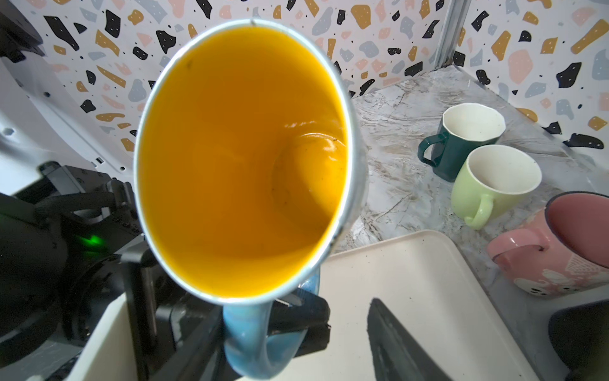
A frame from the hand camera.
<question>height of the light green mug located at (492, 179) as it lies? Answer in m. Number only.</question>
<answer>0.104</answer>
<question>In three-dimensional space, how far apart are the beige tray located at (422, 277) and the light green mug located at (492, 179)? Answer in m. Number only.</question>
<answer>0.185</answer>
